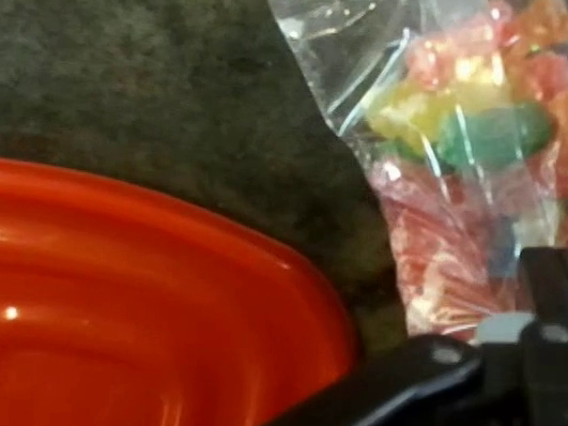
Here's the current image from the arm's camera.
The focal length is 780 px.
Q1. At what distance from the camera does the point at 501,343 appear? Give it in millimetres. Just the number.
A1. 128

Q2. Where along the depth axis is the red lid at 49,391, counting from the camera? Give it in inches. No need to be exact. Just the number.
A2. 9

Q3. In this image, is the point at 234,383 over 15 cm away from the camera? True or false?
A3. true

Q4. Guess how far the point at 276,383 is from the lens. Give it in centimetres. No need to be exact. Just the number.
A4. 24

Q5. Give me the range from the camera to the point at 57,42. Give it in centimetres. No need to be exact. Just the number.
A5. 22

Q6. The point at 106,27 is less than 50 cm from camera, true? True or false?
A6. true

